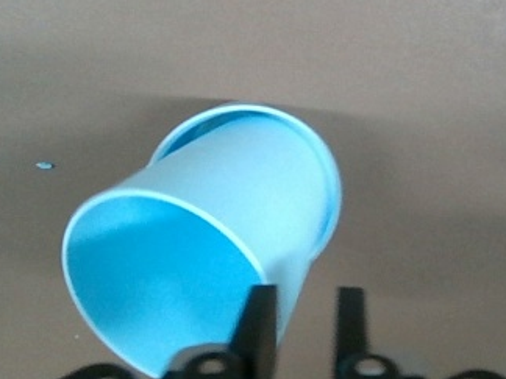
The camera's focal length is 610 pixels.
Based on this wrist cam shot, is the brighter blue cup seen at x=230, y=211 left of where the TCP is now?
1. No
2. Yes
2

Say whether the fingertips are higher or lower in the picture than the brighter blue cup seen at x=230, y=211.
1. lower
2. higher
1

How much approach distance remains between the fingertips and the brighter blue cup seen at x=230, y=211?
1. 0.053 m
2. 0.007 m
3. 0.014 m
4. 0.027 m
4

